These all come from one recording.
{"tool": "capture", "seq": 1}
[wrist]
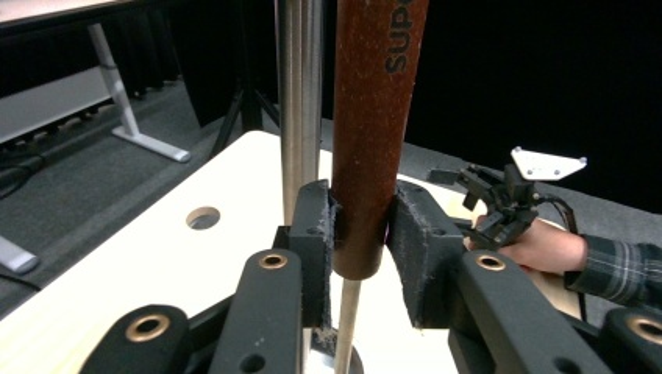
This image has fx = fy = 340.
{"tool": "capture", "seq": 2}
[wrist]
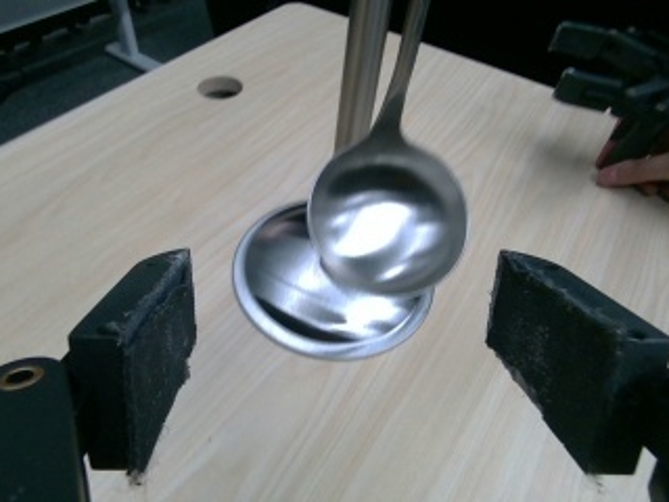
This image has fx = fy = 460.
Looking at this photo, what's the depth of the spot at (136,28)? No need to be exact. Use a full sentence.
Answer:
In camera coordinates, the spot at (136,28) has a depth of 77 inches.
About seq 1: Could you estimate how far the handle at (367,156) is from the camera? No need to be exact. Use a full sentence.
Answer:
The picture puts the handle at (367,156) at a depth of 3 inches.
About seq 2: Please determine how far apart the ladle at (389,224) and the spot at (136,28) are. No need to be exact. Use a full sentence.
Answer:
Between the ladle at (389,224) and the spot at (136,28), the distance is 87 inches.
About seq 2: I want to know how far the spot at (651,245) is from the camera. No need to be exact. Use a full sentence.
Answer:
The spot at (651,245) lies at roughly 15 inches from the camera.
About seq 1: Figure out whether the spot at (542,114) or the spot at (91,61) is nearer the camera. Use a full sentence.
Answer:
Of the two, the spot at (91,61) and the spot at (542,114), the one nearest the camera is the spot at (542,114).
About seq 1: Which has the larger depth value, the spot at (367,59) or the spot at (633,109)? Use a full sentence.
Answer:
Of the spot at (367,59) and the spot at (633,109), the more distant from the viewpoint is the spot at (633,109).
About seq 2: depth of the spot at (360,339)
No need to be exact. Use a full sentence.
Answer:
Along the camera's viewing axis, the spot at (360,339) is 12 inches out.
